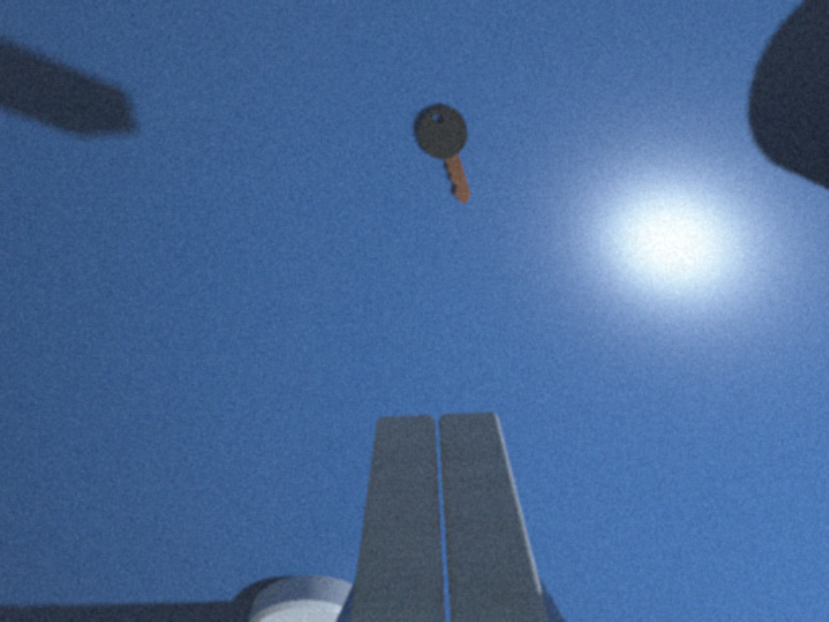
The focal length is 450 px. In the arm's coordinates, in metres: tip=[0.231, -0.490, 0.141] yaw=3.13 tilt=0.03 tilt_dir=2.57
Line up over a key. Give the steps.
Key: at (447, 144)
Going straight down, the gripper lands at: (418, 236)
Offset right in the picture ≈ 0.015 m
Offset up in the picture ≈ 0.039 m
Picture right, in the arm's axes = (cos(yaw), sin(yaw)) = (cos(3.13), sin(3.13)) = (-1.000, 0.012)
Picture up, in the arm's axes = (-sin(yaw), cos(yaw)) = (-0.012, -1.000)
Move = offset right * picture right + offset up * picture up = 0.015 * (-1.000, 0.012) + 0.039 * (-0.012, -1.000) = (-0.015, -0.039) m
Goal = tip + move = (0.231, -0.490) + (-0.015, -0.039) = (0.216, -0.529) m
Distance to move = sqrt((-0.015)^2 + (-0.039)^2) = 0.042 m
Lined up before moving (within 0.02 m)? 0.042 >= 0.02, so no
